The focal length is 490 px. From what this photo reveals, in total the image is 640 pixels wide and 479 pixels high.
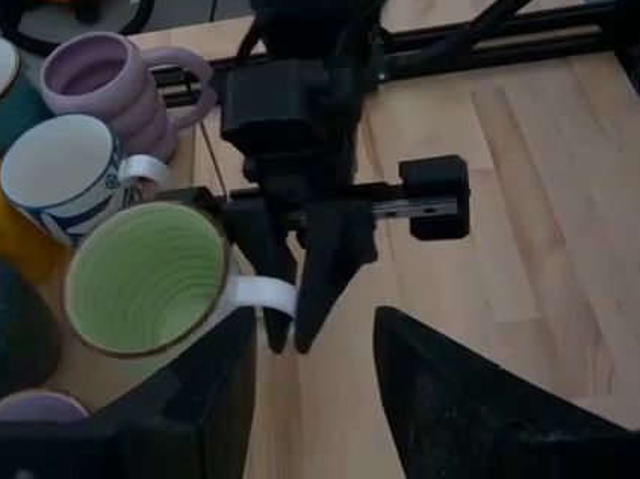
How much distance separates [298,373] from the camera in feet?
1.623

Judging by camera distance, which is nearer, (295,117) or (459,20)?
(295,117)

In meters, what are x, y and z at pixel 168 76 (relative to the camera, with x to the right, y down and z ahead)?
(-0.221, -0.237, 0.698)

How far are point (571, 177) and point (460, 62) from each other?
0.215 meters

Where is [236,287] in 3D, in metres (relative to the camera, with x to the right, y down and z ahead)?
(-0.042, 0.025, 0.245)

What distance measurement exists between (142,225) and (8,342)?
0.408 feet

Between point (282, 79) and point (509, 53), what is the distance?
0.544 meters

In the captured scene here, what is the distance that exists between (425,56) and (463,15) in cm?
12.2

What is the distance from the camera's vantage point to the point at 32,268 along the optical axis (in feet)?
1.224

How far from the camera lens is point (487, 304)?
1.710ft

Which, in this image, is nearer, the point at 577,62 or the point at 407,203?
the point at 407,203

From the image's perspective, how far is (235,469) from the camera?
0.079 meters

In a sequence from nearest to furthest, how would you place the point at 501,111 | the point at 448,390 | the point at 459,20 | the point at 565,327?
the point at 448,390
the point at 565,327
the point at 501,111
the point at 459,20

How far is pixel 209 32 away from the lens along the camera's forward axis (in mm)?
763

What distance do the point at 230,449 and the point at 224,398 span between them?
0.012 meters

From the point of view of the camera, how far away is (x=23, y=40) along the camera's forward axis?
88.37 inches

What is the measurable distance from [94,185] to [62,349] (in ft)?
0.474

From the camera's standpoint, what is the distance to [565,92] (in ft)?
2.163

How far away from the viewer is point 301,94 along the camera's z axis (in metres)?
0.240

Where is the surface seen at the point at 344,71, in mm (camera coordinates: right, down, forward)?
(12, -90, 265)

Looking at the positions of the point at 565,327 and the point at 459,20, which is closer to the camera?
the point at 565,327

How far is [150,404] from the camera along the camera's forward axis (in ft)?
0.204

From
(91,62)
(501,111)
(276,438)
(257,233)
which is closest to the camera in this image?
(257,233)
